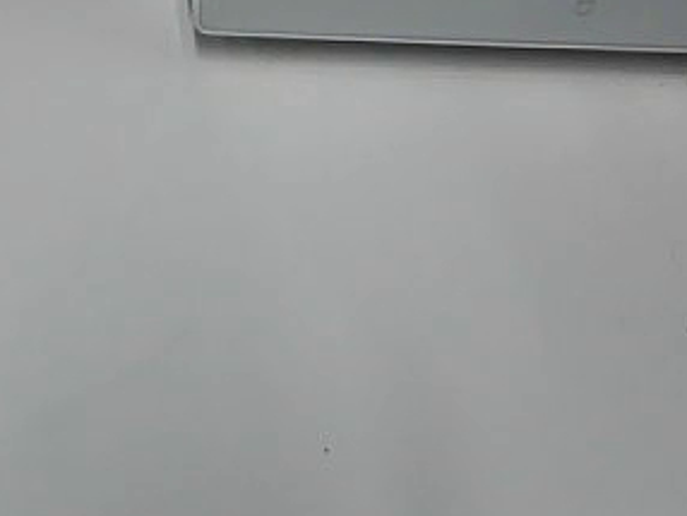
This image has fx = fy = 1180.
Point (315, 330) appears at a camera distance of 44.9 centimetres.
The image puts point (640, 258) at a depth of 49.3 centimetres.
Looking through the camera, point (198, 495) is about 40.0 centimetres away.
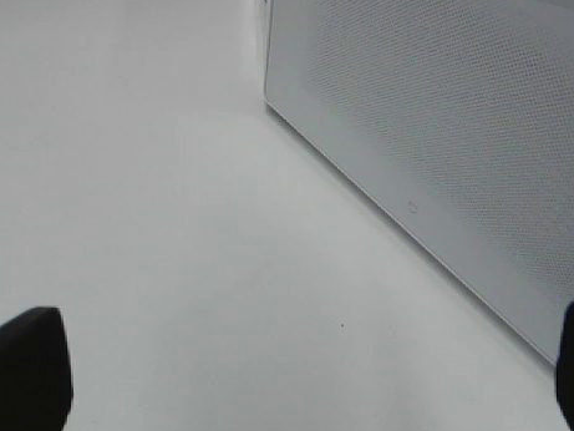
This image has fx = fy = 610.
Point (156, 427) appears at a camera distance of 36.6 centimetres.
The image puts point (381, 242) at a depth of 46.1 centimetres.
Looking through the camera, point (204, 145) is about 51.5 centimetres away.
